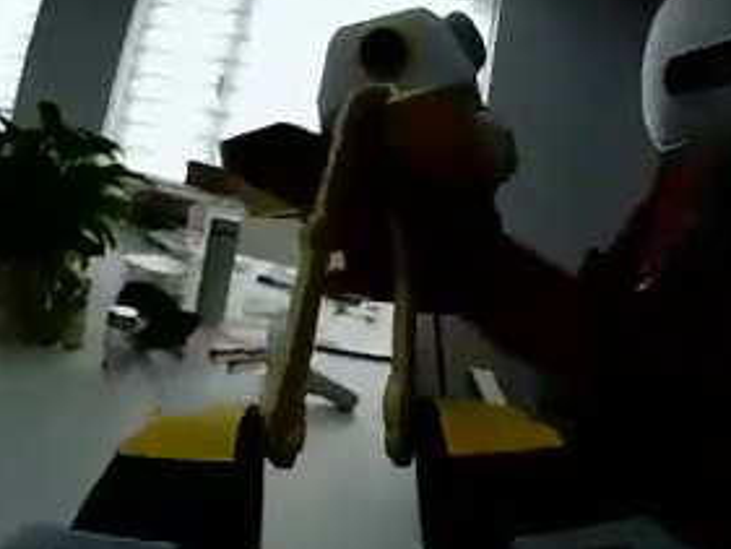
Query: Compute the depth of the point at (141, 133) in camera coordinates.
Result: ~92.4 inches
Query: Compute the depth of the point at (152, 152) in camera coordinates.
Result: ~92.6 inches
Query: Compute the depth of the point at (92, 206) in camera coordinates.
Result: ~31.8 inches
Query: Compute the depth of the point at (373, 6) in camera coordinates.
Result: ~87.1 inches
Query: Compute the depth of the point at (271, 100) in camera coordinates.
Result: ~90.5 inches
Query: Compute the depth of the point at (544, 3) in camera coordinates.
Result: ~82.5 inches
